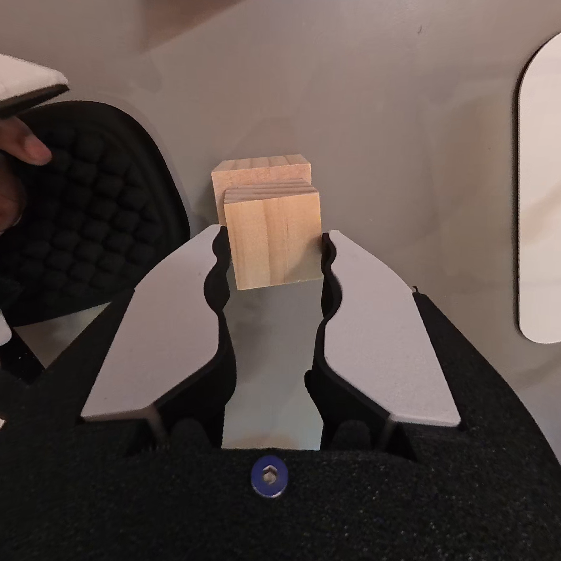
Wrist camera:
point <280, 58> distance from viewpoint	175 mm
farther of point <332, 399> and point <154, 130>	point <154, 130>
extra camera distance point <493, 291> compared to point <80, 15>	94 mm
point <383, 48> distance from viewpoint	175 mm
Euclidean point <383, 48>–point <280, 58>	60 mm
